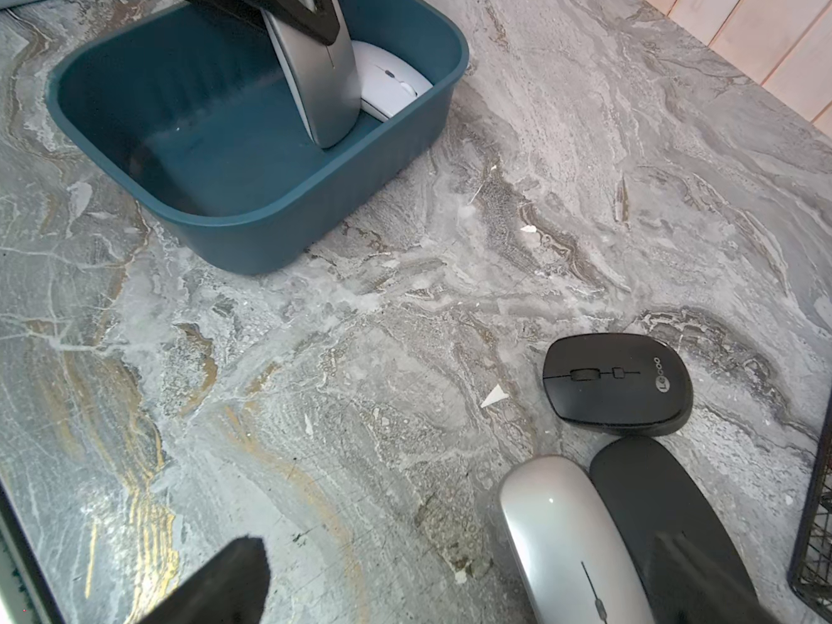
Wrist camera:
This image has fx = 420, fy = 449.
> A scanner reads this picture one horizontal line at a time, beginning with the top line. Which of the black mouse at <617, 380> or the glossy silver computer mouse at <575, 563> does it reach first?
the black mouse
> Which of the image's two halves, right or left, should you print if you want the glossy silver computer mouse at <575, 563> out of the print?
left
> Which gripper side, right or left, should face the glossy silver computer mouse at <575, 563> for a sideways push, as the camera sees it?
right
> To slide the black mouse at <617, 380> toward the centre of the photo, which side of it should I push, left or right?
right
